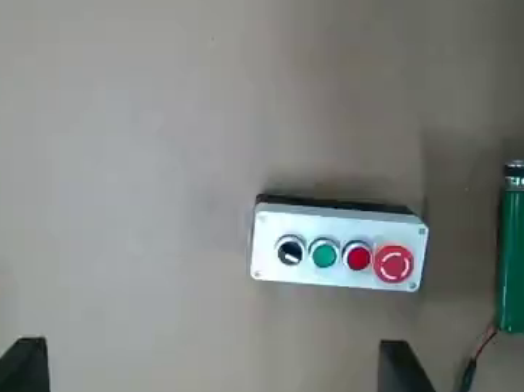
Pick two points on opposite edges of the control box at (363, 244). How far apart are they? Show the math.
Physical size ≈ 17.3 cm
Edges: (251, 234), (426, 250)
Size in the image = √((426 − 251)² + (250 − 234)²) = 176 px
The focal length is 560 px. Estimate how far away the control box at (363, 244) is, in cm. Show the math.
Distance from the camera = focal length × physical size ÷ size in the image = 560 × 17.3 ÷ 176 = 55.0 cm
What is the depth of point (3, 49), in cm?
57.7
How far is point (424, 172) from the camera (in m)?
0.607
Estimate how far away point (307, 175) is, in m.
0.606
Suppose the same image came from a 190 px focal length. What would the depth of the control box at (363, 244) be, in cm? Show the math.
Distance from the camera = focal length × physical size ÷ size in the image = 190 × 17.3 ÷ 176 = 18.7 cm
